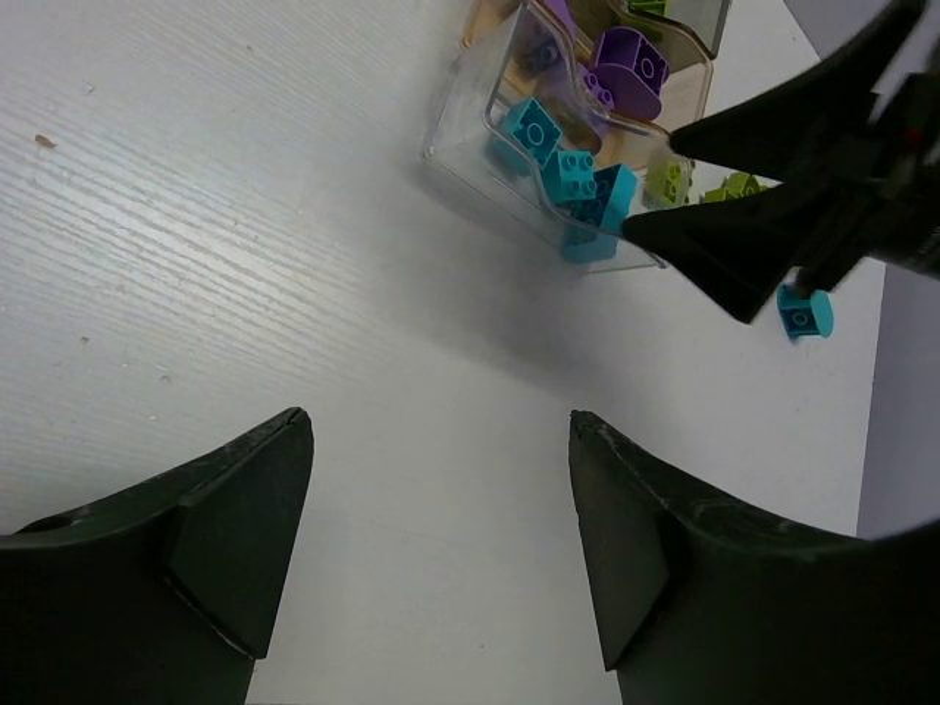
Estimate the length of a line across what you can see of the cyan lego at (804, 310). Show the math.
True size ≈ 5.2 cm
Edges: (779, 312), (832, 309)
Size in pixels = √((832 - 779)² + (312 - 309)²) = 53 px
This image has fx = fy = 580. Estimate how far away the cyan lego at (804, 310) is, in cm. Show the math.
Depth = focal length · true size / size in pixels = 580 · 5.2 / 53 = 56.9 cm
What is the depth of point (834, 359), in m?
0.659
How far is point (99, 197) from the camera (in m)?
0.238
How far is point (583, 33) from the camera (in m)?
0.403
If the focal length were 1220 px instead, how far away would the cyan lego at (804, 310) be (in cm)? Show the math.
Depth = focal length · true size / size in pixels = 1220 · 5.2 / 53 = 119.7 cm
